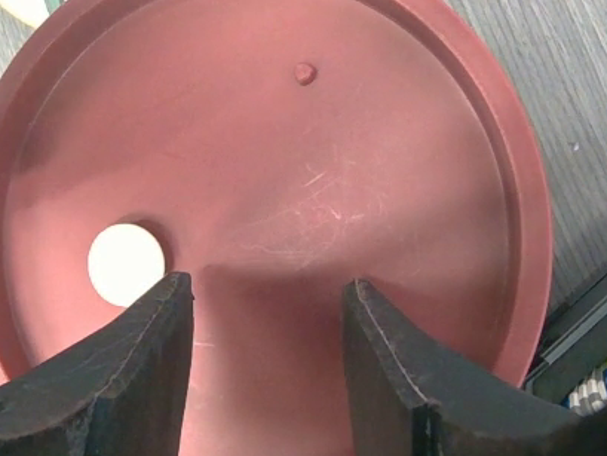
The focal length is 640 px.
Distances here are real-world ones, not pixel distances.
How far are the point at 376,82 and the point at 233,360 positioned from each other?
0.075 meters

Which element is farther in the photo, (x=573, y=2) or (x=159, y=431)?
(x=573, y=2)

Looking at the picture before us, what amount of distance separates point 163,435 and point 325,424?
5.2cm

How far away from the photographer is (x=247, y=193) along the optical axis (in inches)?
6.16

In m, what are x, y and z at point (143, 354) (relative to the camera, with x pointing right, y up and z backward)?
(-0.024, -0.019, -0.096)

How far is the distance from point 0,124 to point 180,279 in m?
0.068

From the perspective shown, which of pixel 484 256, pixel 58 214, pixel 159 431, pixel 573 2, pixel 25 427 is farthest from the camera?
pixel 573 2

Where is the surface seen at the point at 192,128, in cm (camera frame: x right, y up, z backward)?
(-2.8, 2.5, -15.9)

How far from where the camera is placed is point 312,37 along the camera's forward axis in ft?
0.501

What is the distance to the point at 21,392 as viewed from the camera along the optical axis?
7.9 centimetres

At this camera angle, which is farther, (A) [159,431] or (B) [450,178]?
(B) [450,178]

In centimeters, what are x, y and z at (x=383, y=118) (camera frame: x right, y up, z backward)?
(1.8, 2.5, -14.9)

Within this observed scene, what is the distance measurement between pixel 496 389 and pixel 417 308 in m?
0.065

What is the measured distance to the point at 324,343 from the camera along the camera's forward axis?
0.152 metres

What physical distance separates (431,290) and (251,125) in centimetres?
5.8

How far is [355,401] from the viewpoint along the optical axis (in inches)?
4.67

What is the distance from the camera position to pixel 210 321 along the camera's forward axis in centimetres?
15.8

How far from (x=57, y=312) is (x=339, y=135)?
3.38 inches

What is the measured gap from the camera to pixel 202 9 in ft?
0.519

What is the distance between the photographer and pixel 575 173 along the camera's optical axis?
289 millimetres

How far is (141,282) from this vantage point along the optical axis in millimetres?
157

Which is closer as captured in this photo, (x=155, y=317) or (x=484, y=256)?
(x=155, y=317)

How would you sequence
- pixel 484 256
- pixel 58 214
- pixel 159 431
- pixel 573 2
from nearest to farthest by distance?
pixel 159 431 → pixel 484 256 → pixel 58 214 → pixel 573 2
